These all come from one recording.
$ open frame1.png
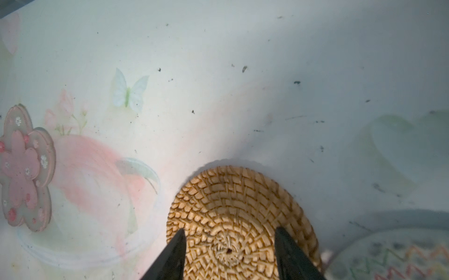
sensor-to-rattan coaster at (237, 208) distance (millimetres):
103
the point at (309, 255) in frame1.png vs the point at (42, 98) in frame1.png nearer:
point at (309, 255) in frame1.png
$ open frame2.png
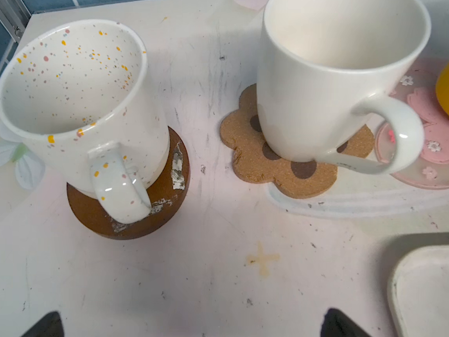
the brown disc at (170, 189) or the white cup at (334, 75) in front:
white cup
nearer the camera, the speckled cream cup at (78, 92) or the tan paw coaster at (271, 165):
speckled cream cup
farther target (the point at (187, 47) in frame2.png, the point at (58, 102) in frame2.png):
point at (187, 47) in frame2.png
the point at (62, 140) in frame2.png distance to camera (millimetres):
121
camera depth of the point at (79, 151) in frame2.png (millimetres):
129
